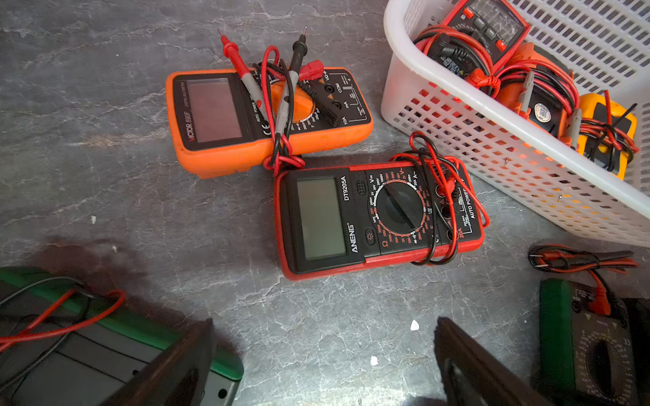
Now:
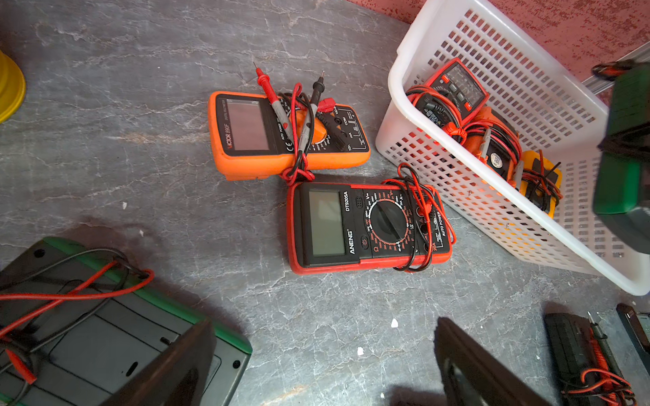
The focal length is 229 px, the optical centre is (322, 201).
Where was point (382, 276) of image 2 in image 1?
[397, 272]
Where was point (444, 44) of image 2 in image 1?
out of view
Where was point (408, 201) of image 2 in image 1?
[423, 179]
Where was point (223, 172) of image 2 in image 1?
[191, 170]
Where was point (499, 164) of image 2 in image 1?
[546, 118]
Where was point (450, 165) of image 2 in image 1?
[478, 128]
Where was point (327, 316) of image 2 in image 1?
[332, 323]
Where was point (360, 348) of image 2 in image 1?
[373, 357]
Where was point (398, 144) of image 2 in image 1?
[408, 108]
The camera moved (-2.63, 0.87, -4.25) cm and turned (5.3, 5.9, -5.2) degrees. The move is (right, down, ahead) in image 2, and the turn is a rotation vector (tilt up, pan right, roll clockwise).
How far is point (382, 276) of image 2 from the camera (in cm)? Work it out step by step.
Match in image 1: (397, 272)
Lens distortion: small
Corrected for the turn = (397, 272) rotated by (-5.3, -5.9, 5.2) degrees = (366, 299)
Shift in y = 299 - 276 = 23 px
Pixels from centre = 299 - 201 = 98 px
Depth = (focal length · move down - pixels from centre · move ahead) / shift = (229 · 0.87 - 98 · (-4.25)) / 23 = (199.23 - (-416.5)) / 23 = 615.73 / 23 = 26.8 cm
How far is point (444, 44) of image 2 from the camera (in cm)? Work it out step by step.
Match in image 1: out of view, so can't triangulate
Depth ≈ 35.5 cm
